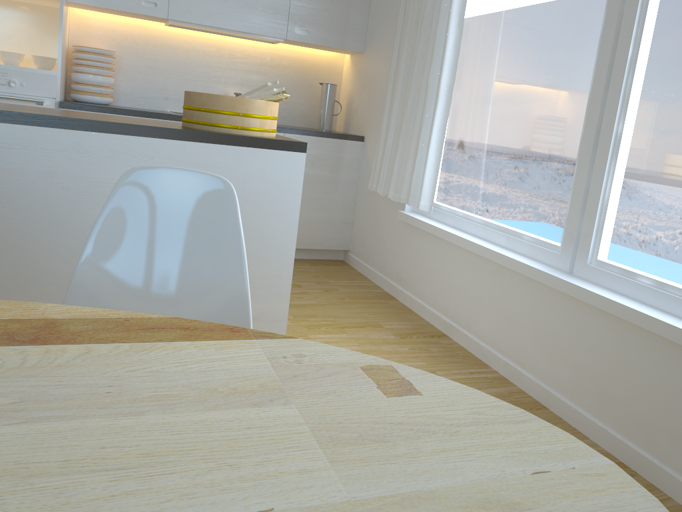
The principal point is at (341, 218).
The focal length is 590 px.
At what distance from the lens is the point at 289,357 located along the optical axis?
2.65 feet

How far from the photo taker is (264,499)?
508 mm

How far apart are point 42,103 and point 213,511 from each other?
3.54 m

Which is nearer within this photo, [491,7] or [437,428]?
[437,428]

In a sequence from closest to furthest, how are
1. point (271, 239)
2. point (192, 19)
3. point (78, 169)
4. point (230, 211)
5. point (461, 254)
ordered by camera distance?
point (230, 211), point (78, 169), point (271, 239), point (461, 254), point (192, 19)

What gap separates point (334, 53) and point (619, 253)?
9.95 ft

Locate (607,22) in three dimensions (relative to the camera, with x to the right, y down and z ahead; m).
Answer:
(1.05, -0.77, 2.31)

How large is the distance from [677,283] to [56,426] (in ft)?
6.64

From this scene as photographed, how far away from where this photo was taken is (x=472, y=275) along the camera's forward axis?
295 centimetres

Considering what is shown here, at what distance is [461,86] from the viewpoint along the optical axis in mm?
3306

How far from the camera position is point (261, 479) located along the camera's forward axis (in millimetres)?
534

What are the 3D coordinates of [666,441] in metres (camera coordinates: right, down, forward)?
(1.06, 0.73, 1.92)

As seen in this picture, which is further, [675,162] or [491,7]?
[491,7]

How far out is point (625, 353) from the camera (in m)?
2.08

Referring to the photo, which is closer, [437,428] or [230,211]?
[437,428]

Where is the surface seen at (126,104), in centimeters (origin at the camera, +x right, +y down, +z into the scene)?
(-153, -81, 419)

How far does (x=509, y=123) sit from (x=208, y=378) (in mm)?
2480

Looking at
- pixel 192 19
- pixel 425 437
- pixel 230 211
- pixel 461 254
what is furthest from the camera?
pixel 192 19

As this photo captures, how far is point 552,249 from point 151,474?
231cm

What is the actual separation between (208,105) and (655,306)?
176 cm

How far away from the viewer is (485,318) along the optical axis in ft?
9.31

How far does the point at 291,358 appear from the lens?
806mm

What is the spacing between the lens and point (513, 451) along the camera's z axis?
64cm
